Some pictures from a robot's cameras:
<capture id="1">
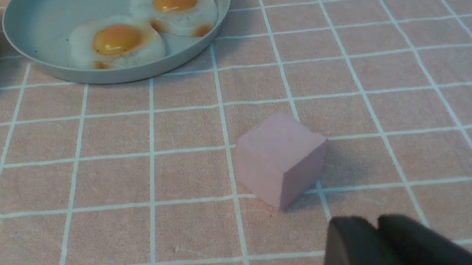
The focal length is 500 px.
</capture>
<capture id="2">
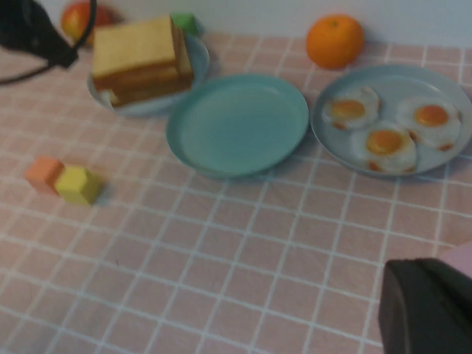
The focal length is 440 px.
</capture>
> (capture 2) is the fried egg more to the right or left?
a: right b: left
a
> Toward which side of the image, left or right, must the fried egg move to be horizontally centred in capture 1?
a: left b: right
b
